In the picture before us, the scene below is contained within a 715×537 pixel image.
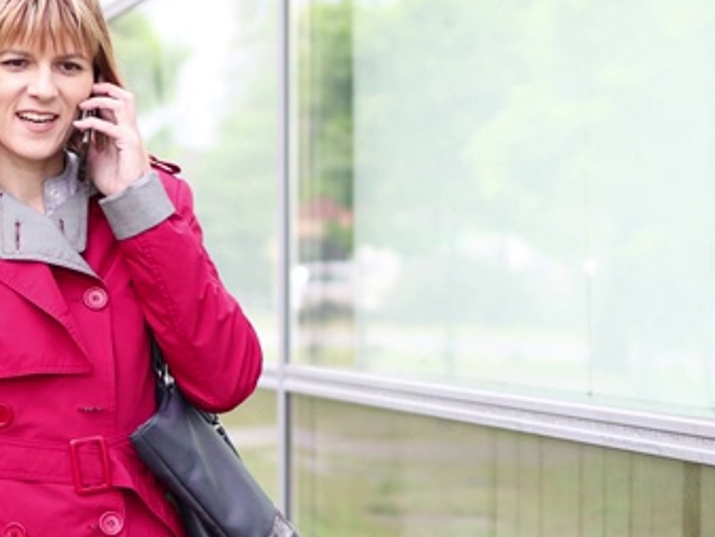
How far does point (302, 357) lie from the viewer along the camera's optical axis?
5.48m

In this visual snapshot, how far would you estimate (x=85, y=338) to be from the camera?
2404mm

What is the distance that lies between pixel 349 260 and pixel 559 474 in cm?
139

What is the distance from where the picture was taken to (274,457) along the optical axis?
5.67 metres

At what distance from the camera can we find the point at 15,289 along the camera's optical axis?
2395 mm

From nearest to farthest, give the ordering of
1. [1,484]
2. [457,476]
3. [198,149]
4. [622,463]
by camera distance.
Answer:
[1,484]
[622,463]
[457,476]
[198,149]

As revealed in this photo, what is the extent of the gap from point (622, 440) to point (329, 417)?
1.75 metres

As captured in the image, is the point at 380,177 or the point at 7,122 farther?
the point at 380,177

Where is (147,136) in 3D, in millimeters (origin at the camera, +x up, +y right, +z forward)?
(483, -771, 6830)

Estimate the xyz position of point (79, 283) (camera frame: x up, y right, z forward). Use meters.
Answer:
(-0.02, -0.36, 2.44)

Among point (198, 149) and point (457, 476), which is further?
point (198, 149)

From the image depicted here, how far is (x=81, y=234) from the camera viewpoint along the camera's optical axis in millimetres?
2477

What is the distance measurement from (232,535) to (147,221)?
1.43ft

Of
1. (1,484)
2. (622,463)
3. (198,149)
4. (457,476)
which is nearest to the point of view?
(1,484)

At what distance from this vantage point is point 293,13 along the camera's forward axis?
5.51 meters

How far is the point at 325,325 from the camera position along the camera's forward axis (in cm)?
531

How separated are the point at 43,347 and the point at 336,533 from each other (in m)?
2.90

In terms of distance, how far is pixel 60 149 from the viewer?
2.53 meters

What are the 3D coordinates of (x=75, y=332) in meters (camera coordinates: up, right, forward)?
(-0.08, -0.36, 2.39)

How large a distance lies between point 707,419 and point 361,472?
1782 millimetres

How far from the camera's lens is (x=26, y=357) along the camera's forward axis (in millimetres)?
2377

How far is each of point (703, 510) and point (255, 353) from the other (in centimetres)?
119

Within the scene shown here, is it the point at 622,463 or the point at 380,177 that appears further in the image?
the point at 380,177
